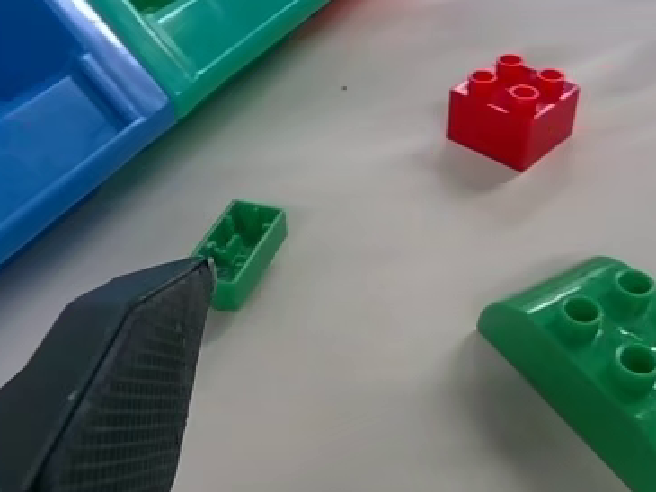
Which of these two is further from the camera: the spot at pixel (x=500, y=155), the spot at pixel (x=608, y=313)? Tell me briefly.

The spot at pixel (x=500, y=155), I'd say.

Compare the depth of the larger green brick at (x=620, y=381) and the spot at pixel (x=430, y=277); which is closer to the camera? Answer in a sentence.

The larger green brick at (x=620, y=381) is nearer the lens.

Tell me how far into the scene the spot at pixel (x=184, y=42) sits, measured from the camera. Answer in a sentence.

The camera is 8.6 inches from the spot at pixel (x=184, y=42).

